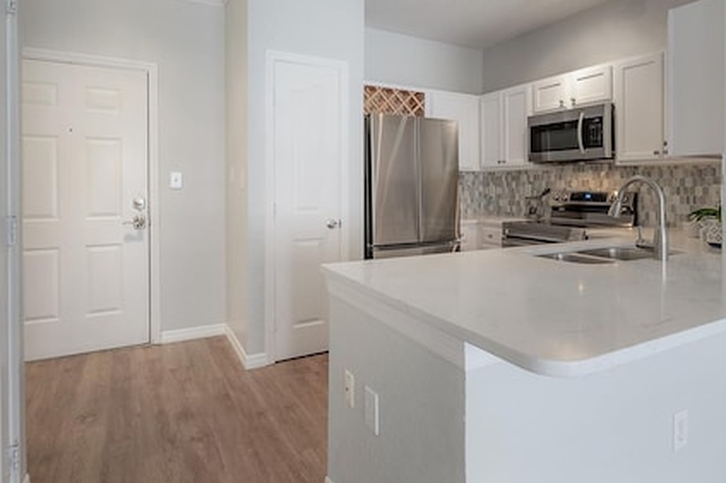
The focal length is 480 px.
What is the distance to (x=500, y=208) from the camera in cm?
482

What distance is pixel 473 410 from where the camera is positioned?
1064mm

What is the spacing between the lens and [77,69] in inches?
129

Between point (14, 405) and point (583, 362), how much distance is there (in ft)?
5.88

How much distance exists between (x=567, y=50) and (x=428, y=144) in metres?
1.60

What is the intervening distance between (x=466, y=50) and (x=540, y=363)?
15.5 feet

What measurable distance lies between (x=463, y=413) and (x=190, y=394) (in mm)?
2148

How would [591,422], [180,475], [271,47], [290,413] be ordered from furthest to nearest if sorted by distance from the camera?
1. [271,47]
2. [290,413]
3. [180,475]
4. [591,422]

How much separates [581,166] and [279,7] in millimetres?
2769

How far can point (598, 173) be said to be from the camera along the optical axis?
3.83m

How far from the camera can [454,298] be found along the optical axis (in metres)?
1.19

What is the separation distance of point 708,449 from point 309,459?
4.87 feet

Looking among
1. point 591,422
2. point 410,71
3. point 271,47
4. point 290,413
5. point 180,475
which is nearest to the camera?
point 591,422

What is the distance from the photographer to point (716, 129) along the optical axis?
2.32 m

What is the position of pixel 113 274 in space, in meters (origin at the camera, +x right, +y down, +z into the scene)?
(-1.72, 0.21, 3.51)

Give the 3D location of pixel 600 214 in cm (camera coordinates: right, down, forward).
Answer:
(187, -21, 360)

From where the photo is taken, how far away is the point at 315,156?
3.25 meters

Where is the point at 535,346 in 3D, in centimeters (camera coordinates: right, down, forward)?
(30, 18, 83)

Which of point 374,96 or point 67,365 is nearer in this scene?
point 67,365

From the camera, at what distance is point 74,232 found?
338 cm

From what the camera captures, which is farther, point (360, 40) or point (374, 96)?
point (374, 96)

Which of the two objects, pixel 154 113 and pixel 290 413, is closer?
pixel 290 413

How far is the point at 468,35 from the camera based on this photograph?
4.41 m
